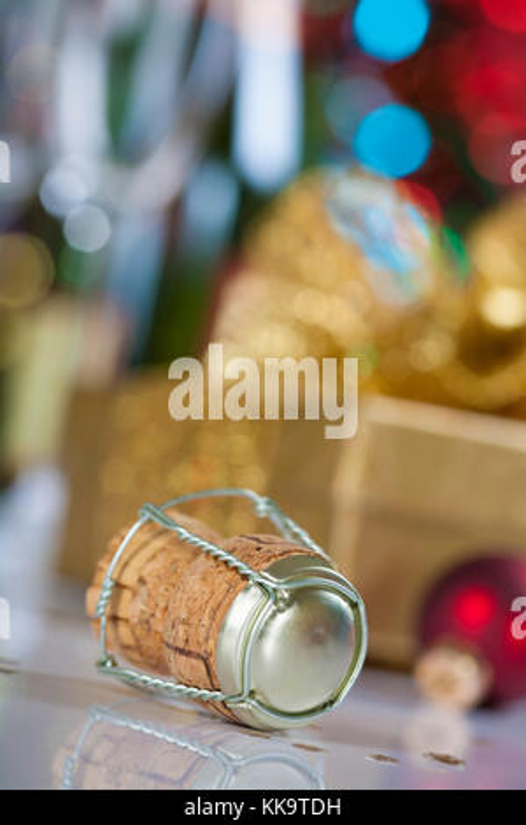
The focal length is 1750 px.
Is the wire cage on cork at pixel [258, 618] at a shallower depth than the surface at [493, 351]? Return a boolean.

True

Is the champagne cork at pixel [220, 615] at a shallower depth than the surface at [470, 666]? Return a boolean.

True

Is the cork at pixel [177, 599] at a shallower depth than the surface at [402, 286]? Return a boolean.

True

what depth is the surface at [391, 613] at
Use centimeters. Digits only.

44.4

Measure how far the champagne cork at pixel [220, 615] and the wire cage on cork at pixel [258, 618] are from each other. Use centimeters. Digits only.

0.9

